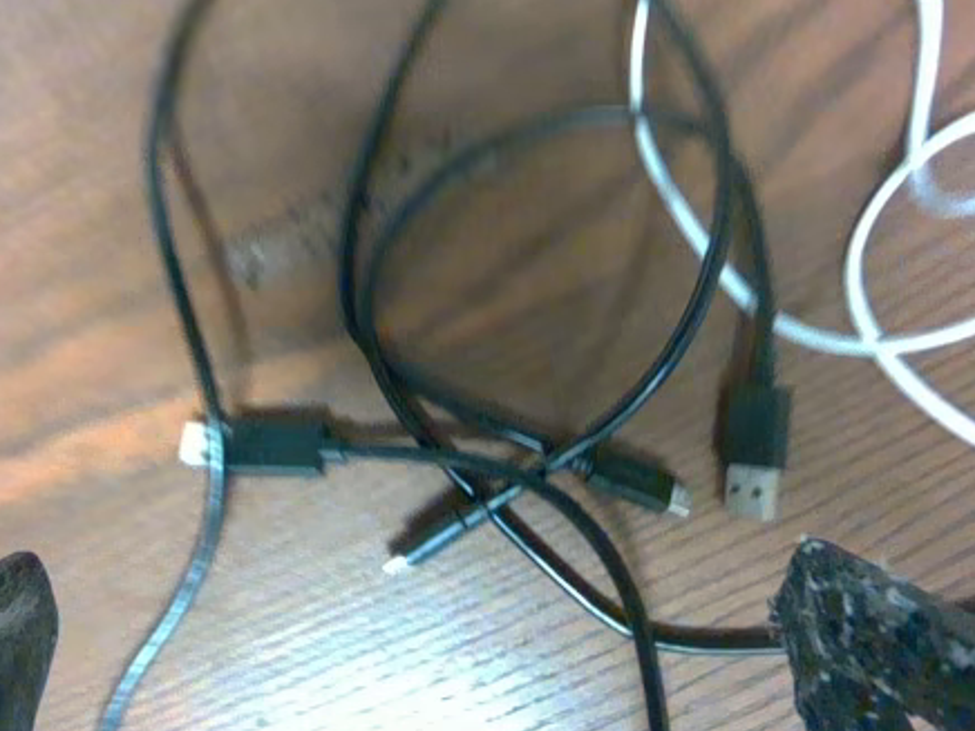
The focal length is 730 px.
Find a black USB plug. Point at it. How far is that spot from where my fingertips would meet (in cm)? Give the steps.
Where the fingertips would meet: at (398, 634), depth ≈ 9.5 cm
Black USB plug: at (756, 407), depth ≈ 18.0 cm
Forward = object depth - fingertip depth = 18.0 - 9.5 = 8.5 cm
Right of the fingertips ≈ 8.9 cm
Down from the fingertips ≈ -2.5 cm
Straight-line distance = sqrt(forward^2 + right^2 + down^2) = sqrt(8.5^2 + 8.9^2 + (-2.5)^2) = 12.6 cm
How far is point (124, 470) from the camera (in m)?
0.207
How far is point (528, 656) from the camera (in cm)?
18.9
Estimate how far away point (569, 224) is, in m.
0.201
